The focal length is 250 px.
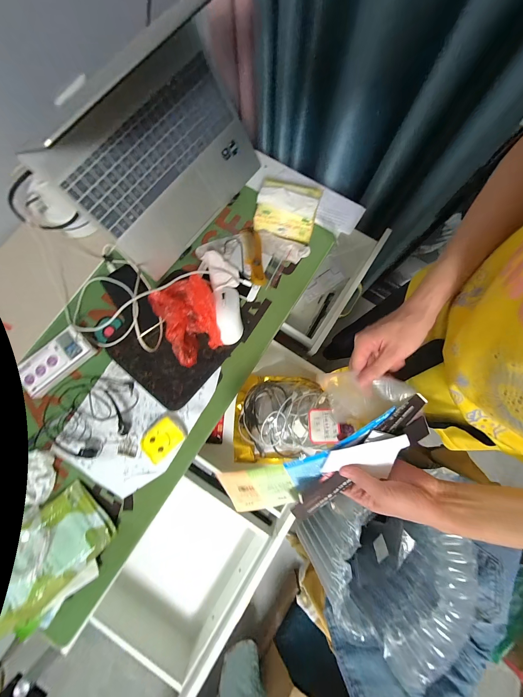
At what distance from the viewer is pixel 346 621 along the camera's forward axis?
0.407 meters

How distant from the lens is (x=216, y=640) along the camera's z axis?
1.469 ft

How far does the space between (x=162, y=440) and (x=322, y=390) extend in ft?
1.071

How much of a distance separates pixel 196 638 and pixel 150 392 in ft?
1.586

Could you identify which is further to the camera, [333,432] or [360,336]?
[333,432]

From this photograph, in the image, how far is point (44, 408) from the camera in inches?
19.05

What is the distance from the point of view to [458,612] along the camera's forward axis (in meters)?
0.336

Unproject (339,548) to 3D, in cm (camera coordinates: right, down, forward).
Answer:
(13.1, 33.4, 42.5)

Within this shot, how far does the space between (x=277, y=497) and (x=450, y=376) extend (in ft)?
0.870

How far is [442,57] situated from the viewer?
38.3cm

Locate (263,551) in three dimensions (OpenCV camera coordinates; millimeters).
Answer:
(4, 381, 478)

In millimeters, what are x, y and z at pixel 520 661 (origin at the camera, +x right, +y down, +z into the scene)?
(788, 953, 775)

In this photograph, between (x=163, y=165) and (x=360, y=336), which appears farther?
(x=163, y=165)

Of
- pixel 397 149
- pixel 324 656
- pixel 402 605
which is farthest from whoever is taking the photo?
pixel 324 656

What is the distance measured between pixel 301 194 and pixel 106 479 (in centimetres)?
65.8

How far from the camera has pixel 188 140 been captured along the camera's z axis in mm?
477

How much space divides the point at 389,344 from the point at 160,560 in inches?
25.21

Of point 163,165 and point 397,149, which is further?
point 397,149

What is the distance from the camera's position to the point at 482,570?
37.8cm

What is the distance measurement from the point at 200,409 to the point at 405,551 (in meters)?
0.438

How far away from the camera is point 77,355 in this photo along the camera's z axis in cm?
48.6

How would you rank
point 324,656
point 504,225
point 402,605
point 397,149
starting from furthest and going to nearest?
point 324,656, point 397,149, point 402,605, point 504,225

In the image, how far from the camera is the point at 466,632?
13.35 inches
